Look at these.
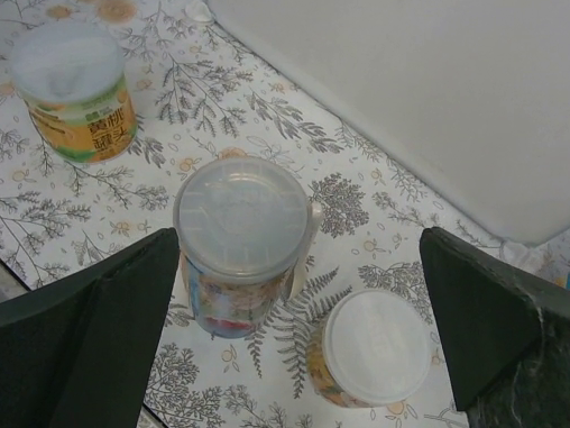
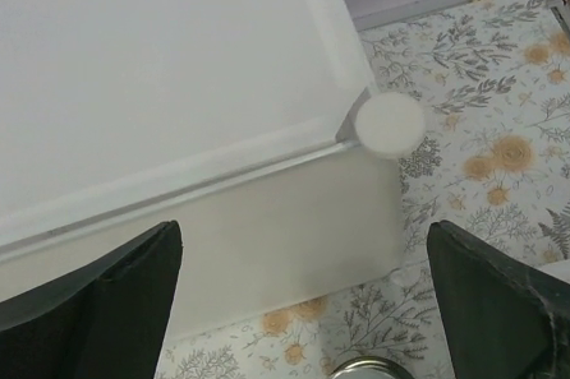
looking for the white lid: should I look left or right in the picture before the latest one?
Right.
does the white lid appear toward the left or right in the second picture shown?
Right.
